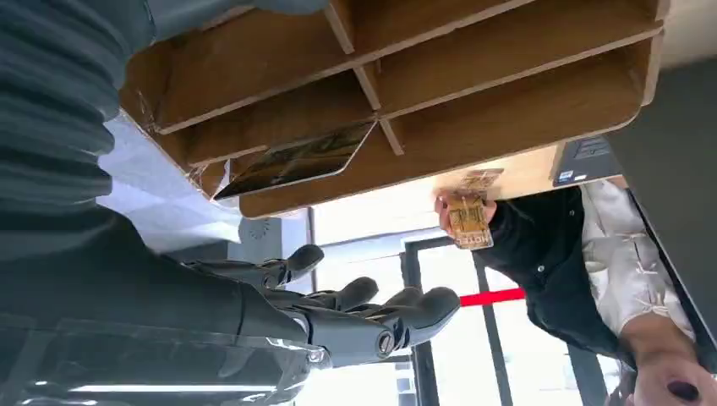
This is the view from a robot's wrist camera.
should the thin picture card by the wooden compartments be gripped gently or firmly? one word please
gently
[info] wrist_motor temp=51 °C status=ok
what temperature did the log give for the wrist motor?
the log gave 51 °C for the wrist motor.
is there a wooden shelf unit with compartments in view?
yes, there's a brown wooden unit split into compartments.
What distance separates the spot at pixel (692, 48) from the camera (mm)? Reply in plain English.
Estimated at 300 millimetres.
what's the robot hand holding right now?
it isn't holding anything, its fingers are open and empty.
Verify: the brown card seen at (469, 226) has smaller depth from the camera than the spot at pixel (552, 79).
No
